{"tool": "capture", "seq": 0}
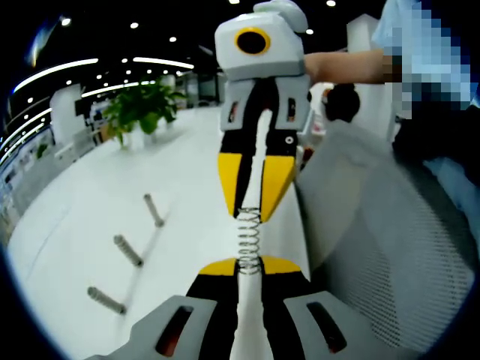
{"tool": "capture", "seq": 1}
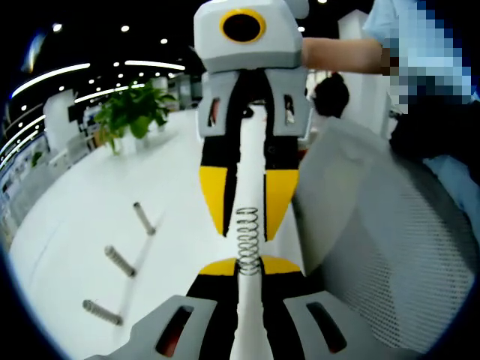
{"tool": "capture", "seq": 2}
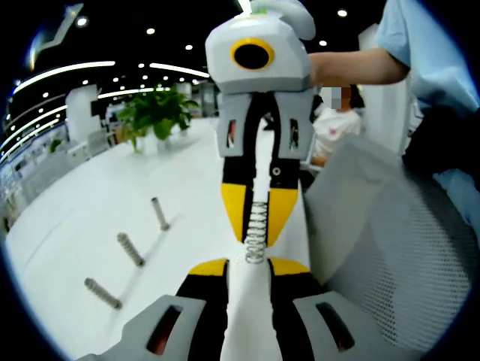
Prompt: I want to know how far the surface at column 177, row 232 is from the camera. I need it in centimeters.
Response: about 22.7 cm

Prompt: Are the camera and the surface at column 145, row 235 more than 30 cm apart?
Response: no

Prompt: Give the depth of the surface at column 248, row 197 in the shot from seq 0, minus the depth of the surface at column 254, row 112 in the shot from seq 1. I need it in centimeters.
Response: -83.7 cm

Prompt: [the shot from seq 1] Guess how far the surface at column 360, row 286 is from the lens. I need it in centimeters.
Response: about 10.8 cm

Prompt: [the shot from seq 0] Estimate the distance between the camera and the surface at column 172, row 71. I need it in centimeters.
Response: about 411.9 cm

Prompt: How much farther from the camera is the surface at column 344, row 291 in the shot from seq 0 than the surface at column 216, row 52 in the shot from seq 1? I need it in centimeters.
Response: 4.3 cm

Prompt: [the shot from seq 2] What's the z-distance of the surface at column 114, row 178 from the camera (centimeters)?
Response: about 40.5 cm

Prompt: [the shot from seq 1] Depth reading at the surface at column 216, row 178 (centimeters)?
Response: about 10.4 cm

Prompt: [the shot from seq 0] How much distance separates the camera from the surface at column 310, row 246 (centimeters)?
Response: about 21.1 cm

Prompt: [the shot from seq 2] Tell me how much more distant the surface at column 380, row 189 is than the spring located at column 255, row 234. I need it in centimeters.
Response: about 2.8 cm

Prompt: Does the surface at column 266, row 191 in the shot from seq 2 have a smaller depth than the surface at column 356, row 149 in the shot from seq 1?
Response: no

